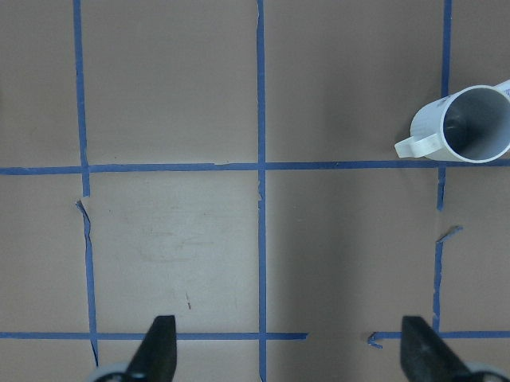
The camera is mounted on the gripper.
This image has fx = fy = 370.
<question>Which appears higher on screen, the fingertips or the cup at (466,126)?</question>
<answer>the cup at (466,126)</answer>
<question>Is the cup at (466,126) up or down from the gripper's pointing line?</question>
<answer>up</answer>
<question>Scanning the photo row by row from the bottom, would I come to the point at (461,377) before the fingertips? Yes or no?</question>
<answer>yes</answer>
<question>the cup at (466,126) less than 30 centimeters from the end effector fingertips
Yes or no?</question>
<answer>no</answer>
